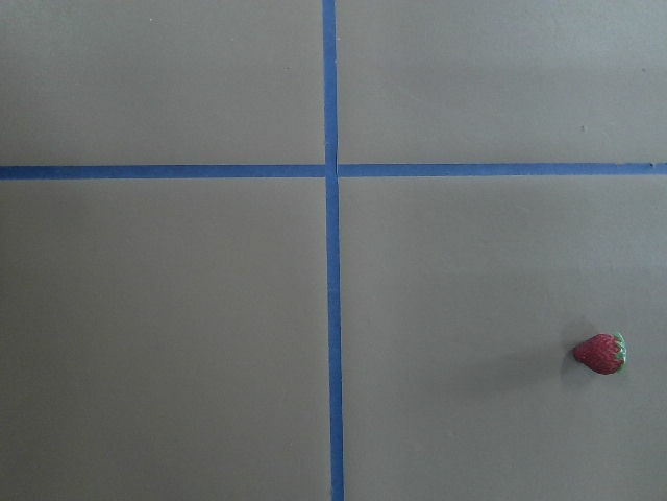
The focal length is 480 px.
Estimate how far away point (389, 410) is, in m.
0.387
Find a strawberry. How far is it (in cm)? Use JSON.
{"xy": [602, 352], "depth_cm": 37.3}
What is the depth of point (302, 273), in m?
0.379
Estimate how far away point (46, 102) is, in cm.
36.1
